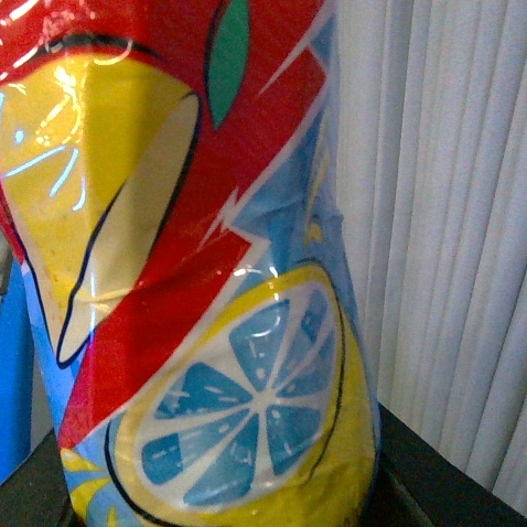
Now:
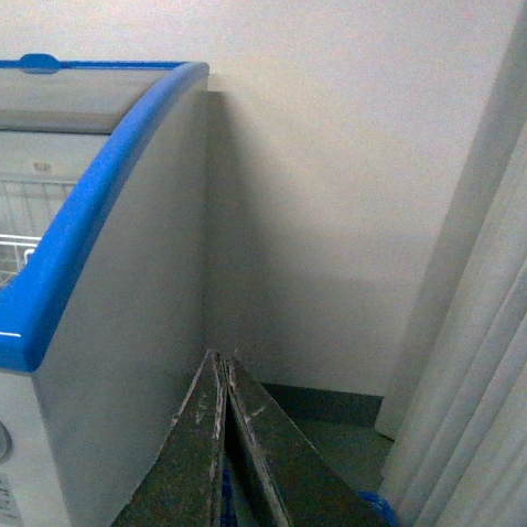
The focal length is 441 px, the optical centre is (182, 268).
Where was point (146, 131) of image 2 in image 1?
hidden
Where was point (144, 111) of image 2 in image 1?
hidden
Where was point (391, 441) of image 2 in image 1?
hidden
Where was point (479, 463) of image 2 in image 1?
hidden
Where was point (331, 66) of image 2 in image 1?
hidden
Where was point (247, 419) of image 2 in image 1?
on the gripper
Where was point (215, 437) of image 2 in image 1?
on the gripper
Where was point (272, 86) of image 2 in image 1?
hidden
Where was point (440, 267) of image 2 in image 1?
hidden
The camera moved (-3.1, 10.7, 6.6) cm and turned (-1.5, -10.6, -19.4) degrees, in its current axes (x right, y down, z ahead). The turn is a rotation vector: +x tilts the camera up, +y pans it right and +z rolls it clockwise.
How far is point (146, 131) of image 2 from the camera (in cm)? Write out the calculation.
Match in image 1: hidden, so can't triangulate
Depth ~ 36.4 cm
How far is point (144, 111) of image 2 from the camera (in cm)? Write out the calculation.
Match in image 1: hidden, so can't triangulate
Depth ~ 38.7 cm
